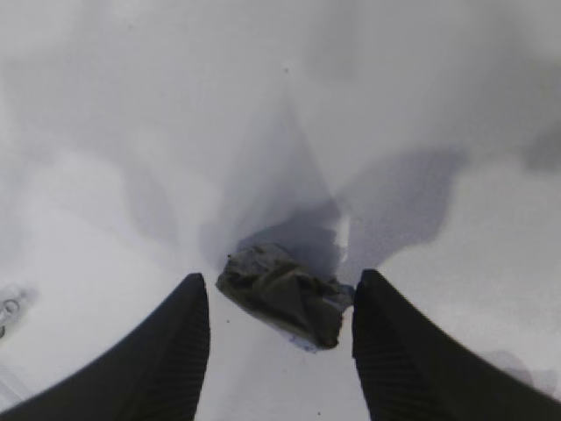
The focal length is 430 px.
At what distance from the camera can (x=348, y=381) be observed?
0.146 m

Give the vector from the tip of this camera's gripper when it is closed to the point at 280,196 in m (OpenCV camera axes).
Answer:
(0.001, -0.024, 0.003)

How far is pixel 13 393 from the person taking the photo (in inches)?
5.98

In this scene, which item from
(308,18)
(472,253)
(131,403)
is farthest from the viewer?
(472,253)

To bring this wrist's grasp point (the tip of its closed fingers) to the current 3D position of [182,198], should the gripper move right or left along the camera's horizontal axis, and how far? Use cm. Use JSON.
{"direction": "left", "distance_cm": 2.8}

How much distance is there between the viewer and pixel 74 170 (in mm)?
124

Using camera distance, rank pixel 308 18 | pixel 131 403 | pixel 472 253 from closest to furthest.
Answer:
pixel 131 403
pixel 308 18
pixel 472 253

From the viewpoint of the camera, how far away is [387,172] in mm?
121

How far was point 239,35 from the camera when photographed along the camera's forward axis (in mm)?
110

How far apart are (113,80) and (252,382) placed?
106 millimetres

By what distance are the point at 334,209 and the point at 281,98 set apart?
3.5cm

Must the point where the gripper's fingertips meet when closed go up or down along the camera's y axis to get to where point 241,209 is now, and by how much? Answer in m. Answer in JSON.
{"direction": "up", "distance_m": 0.021}

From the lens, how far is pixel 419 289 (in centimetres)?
13.3

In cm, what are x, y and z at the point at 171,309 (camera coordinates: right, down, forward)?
(-2.5, 2.6, 9.5)

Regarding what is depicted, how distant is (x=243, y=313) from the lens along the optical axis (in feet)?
0.453

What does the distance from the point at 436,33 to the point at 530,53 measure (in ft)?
0.080

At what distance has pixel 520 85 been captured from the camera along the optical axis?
0.112m

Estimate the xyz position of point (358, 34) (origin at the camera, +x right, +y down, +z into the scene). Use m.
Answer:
(0.019, -0.040, 0.109)

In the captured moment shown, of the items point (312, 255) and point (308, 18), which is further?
point (312, 255)

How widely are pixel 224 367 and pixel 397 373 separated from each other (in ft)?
0.256

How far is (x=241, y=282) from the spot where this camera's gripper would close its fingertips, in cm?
1.0

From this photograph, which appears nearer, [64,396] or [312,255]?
[64,396]

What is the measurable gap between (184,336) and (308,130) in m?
0.061

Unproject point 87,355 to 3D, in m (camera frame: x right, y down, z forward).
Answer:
(-0.065, 0.054, 0.145)

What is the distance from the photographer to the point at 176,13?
0.109m

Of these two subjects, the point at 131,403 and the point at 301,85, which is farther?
the point at 301,85
